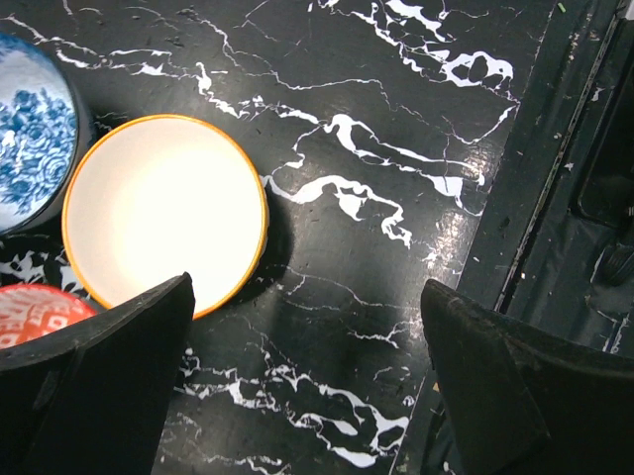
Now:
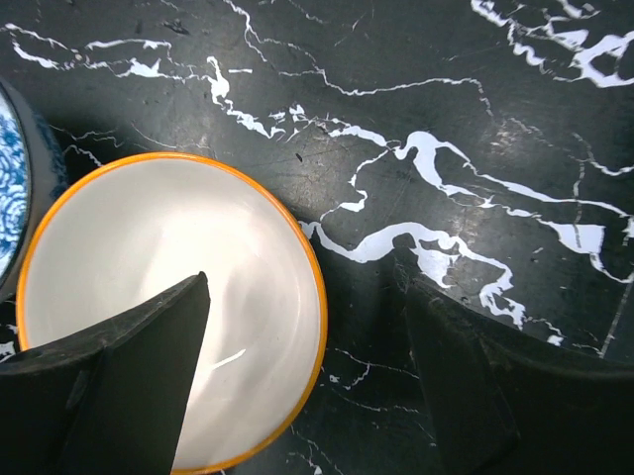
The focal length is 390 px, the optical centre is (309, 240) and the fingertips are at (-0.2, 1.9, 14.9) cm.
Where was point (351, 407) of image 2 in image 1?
[291, 307]
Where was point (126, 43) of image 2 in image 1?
[139, 51]
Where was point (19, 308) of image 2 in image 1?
[64, 222]
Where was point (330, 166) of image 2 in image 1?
[279, 137]
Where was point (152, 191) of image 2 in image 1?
[156, 141]
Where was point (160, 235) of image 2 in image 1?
[158, 174]
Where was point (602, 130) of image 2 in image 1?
[460, 114]
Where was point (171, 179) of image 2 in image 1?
[169, 133]
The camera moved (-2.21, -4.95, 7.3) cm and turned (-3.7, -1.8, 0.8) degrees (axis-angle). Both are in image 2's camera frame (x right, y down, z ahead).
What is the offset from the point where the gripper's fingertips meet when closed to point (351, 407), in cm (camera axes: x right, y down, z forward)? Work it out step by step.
Same point in image 1: (291, 307)
Lens distortion: small
Without the rotation = (291, 307) rotated by (3.7, 1.8, -0.8) degrees = (304, 281)
Disparity in y = 281 − 407 = -126 px
Pixels from centre = 281 − 240 = 41 px
Depth = (focal length × move down − pixels from centre × move ahead) ÷ disparity = (390 × (-4.95) − 41 × 7.3) ÷ (-126) = (-1930.5 − 299.3) ÷ (-126) = -2229.8 ÷ (-126) = 17.7 cm
Right of the camera = (x − centre x) × depth ÷ focal length = (351 − 309) × 17.7 ÷ 390 = 1.9 cm
Down from the camera = (y − centre y) × depth ÷ focal length = (407 − 240) × 17.7 ÷ 390 = 7.6 cm
From the fingertips = (right, down, depth) − fingertips = (1.9, 7.6, 17.7) − (-0.2, 1.9, 14.9) = (2.1, 5.7, 2.8) cm
Between the fingers? no
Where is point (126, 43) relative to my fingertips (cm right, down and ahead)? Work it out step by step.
Same point in image 1: (139, 51)
Lens distortion: small
Without the rotation = (139, 51) rotated by (3.7, 1.8, -0.8) degrees = (145, 24)
Disparity in x = 145 − 126 = 19 px
Pixels from centre = 145 − 309 = -164 px
Depth = (focal length × move right − pixels from centre × move ahead) ÷ disparity = (390 × (-2.21) − (-164) × 7.3) ÷ 19 = (-861.9 − (-1197.2)) ÷ 19 = 335.3 ÷ 19 = 17.6 cm
Right of the camera ≈ -8.4 cm
Down from the camera ≈ -9.0 cm
From the fingertips = (right, down, depth) − fingertips = (-8.4, -9.0, 17.6) − (-0.2, 1.9, 14.9) = (-8.2, -10.9, 2.7) cm
Between the fingers? no
